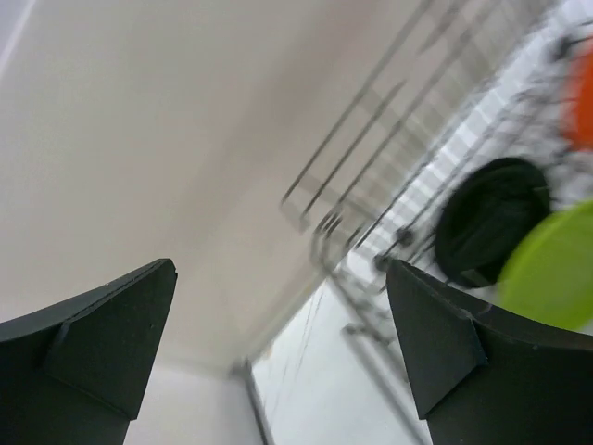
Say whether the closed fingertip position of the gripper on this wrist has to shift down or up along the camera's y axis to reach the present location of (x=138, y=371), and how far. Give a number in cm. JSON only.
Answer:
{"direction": "down", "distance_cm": 2.9}

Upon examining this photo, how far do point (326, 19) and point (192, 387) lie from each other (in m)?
0.665

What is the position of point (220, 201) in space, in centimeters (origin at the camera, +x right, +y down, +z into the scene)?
(-11.8, -4.0, 55.1)

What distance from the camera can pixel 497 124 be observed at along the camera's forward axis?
0.512 m

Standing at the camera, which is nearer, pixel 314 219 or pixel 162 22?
pixel 162 22

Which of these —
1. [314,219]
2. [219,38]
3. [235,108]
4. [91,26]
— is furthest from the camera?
[314,219]

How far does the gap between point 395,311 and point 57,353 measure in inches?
4.27

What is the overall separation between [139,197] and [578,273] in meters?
0.510

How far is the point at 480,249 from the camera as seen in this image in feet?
1.155

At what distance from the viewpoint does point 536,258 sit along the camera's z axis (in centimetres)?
27.4

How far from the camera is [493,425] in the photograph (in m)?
0.075

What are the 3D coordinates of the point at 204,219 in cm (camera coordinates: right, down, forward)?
(-14.5, -1.3, 55.8)

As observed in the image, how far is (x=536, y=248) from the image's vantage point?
0.884 ft

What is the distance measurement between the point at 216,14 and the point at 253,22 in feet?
0.147

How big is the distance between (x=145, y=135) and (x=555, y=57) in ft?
1.853

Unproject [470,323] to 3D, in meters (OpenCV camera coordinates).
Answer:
(0.039, 0.022, 0.082)

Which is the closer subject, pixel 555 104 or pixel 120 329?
pixel 120 329

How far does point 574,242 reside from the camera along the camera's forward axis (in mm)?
281

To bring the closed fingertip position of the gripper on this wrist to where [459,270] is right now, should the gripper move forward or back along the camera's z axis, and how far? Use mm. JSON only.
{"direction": "forward", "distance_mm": 204}

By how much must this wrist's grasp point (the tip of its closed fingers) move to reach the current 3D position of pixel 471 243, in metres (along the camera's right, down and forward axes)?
(0.173, -0.001, 0.201)

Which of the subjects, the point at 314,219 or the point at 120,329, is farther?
the point at 314,219

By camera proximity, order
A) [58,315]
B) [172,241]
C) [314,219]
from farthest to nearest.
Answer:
[314,219] → [172,241] → [58,315]

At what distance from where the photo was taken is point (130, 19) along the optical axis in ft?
1.304

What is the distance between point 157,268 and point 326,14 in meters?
0.449

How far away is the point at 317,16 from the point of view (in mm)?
460

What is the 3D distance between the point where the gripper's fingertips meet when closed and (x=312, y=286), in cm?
54.4

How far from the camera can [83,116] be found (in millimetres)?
432
